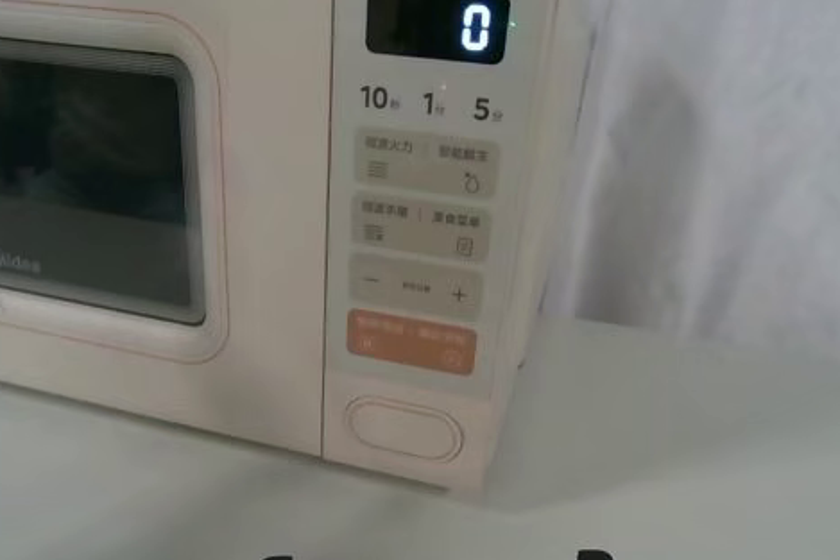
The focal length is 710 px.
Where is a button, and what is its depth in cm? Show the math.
Position in the image: (396, 426)
Opposite edges: (349, 417), (461, 440)
Size in the image = √((461 - 349)² + (440 - 417)²) = 114 px
Actual size ≈ 5.5 cm
Depth = focal length · actual size / size in the image = 710 · 5.5 / 114 = 34.3 cm
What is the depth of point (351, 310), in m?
0.315
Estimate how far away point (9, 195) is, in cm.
34.9
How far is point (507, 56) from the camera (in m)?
0.255
